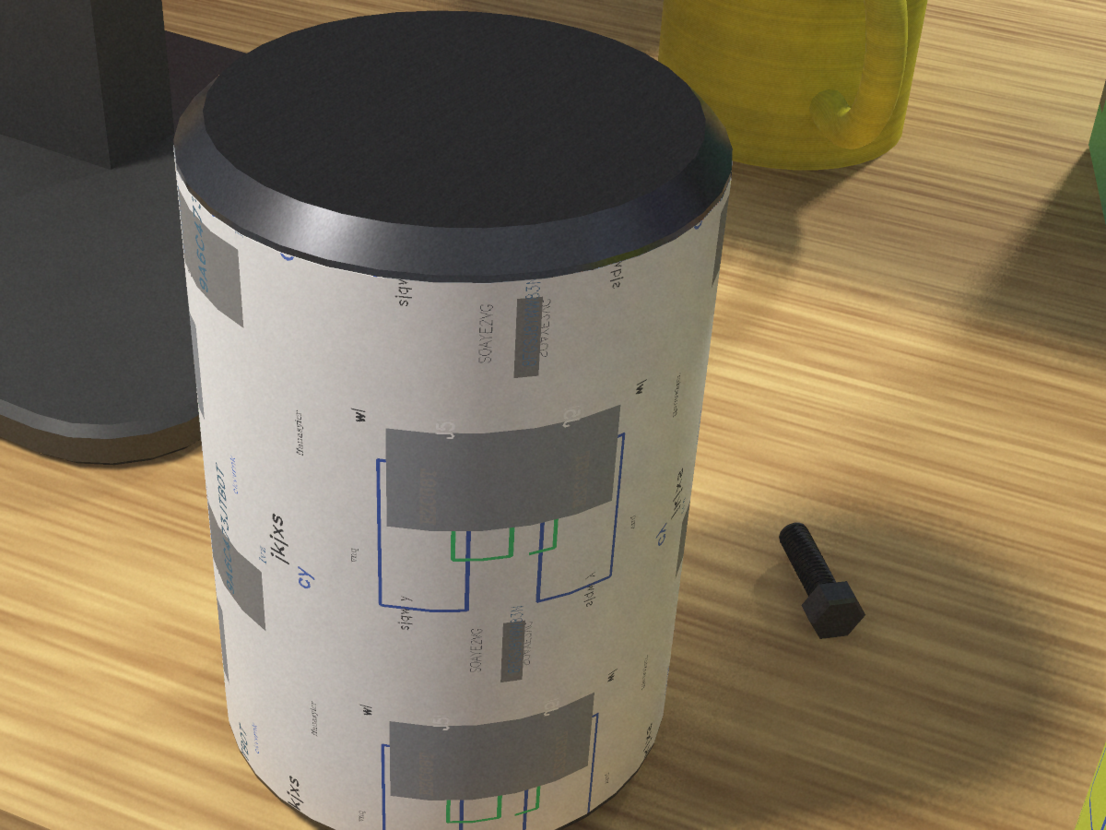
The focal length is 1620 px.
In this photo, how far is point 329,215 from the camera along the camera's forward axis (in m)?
0.189

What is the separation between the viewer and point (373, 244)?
18.7 centimetres

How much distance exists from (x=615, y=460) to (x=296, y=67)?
0.069m

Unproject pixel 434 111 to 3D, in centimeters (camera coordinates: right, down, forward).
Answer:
(-1.6, -4.0, 21.2)

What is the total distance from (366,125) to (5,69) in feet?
0.768

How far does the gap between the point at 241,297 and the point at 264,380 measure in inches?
0.45

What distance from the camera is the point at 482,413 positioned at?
0.198 meters

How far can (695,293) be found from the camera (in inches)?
8.21

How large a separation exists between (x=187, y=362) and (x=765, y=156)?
0.183 m

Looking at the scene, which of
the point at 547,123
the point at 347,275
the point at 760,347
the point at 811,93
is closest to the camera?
the point at 347,275

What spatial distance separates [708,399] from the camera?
35.4 cm

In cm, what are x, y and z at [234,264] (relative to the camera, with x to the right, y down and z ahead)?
(-3.9, -1.8, 19.7)

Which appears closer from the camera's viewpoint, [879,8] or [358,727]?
[358,727]

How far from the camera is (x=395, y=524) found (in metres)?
0.208

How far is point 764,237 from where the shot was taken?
1.362 feet

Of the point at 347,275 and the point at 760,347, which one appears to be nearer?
the point at 347,275

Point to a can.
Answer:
(449, 407)

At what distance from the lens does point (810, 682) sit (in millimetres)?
285
